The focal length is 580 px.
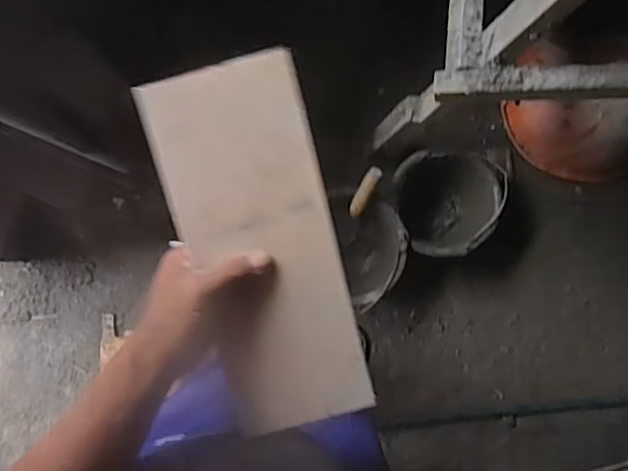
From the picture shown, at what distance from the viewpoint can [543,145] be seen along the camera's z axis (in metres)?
1.451

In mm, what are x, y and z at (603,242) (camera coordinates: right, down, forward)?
(756, 18, 1503)

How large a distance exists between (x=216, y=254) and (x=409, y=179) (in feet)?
3.008

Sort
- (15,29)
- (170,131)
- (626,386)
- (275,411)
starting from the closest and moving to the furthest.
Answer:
(170,131)
(275,411)
(15,29)
(626,386)

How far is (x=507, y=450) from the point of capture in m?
1.464

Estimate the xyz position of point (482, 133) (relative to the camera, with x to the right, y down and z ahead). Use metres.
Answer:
(0.440, -0.266, 1.507)

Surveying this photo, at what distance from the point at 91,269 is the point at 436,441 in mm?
950

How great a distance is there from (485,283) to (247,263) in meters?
1.113

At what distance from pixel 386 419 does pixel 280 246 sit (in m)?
1.067

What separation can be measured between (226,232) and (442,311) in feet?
3.509

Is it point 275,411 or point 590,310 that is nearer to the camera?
point 275,411

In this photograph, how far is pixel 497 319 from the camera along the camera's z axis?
4.868 feet

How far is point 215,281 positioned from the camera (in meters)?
0.459

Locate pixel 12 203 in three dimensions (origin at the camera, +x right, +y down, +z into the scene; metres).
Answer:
(-0.649, -0.069, 1.242)

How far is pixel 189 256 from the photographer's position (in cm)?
48.5

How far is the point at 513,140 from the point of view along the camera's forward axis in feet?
4.854

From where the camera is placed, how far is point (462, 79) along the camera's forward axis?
0.961 m

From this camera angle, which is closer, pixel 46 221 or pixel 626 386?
pixel 46 221

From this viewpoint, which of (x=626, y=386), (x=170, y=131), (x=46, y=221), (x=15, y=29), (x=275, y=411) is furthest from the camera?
(x=626, y=386)

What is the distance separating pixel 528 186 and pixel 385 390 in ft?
2.071

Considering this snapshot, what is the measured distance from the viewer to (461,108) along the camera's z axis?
1505 mm

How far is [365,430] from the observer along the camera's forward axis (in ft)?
2.731

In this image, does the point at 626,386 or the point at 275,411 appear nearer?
the point at 275,411
